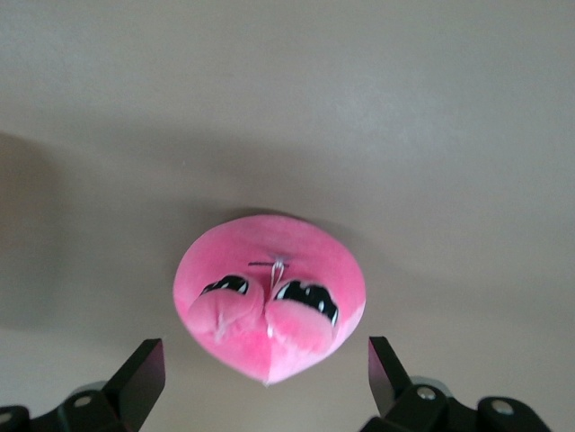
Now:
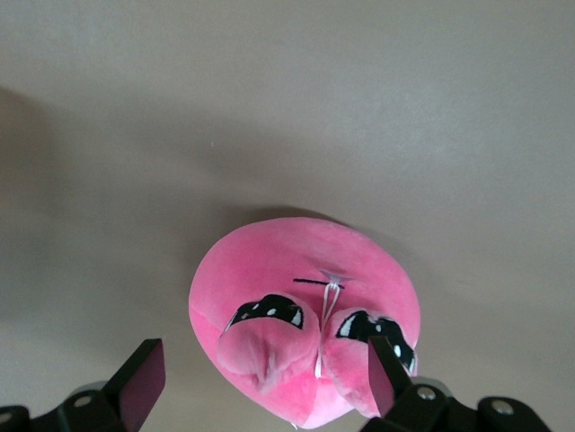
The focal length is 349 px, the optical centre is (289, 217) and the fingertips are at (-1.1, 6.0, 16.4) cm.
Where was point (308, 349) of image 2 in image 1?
[250, 308]
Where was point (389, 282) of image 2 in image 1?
[330, 259]
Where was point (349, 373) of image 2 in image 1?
[282, 323]
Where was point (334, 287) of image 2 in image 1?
[279, 266]
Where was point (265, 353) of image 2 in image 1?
[216, 313]
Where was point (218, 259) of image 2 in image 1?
[192, 255]
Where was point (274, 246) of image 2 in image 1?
[234, 239]
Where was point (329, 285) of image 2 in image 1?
[275, 265]
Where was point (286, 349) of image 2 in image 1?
[231, 308]
